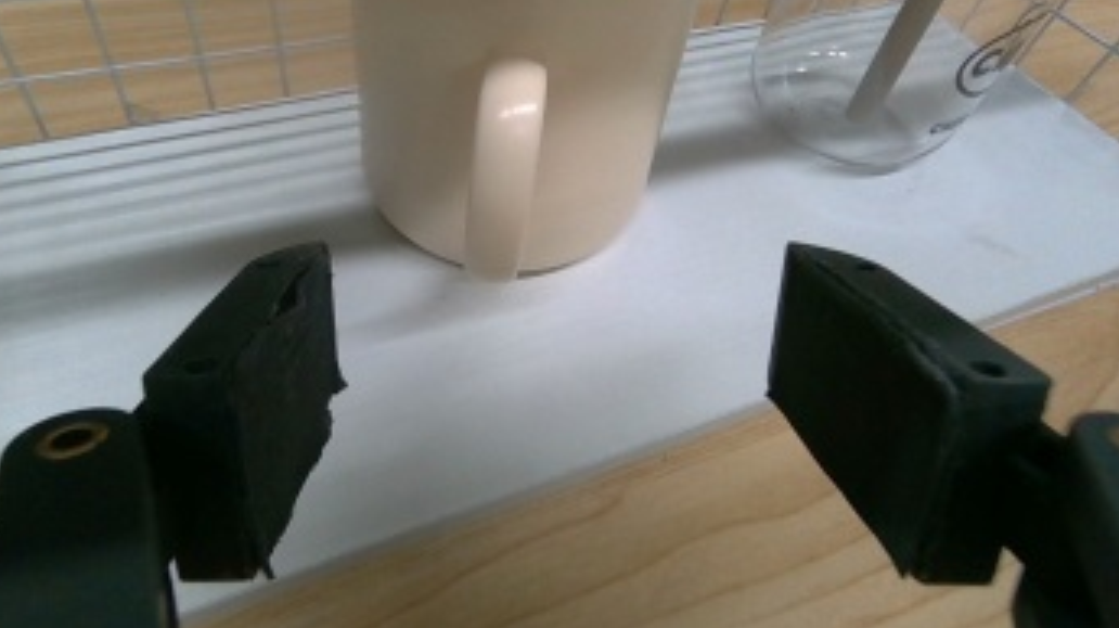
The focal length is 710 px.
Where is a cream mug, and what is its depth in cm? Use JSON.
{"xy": [528, 56], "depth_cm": 14.0}
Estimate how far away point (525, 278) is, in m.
0.198
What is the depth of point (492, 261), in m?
0.150
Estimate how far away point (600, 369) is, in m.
0.181
